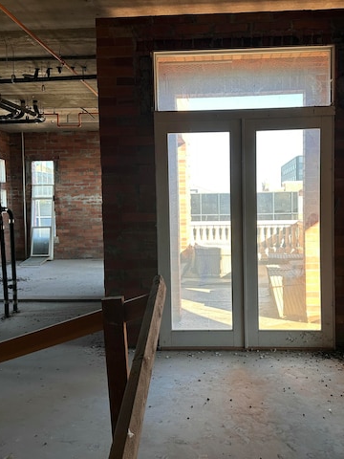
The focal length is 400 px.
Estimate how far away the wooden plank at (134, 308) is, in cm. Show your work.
Opposite edges: (148, 294), (125, 321)
Real size: about 13.6 cm
Size in the image = sqrt((148 - 125)^2 + (321 - 294)^2) = 35 px
Depth = focal length * real size / size in the image = 400 * 13.6 / 35 = 155.4 cm
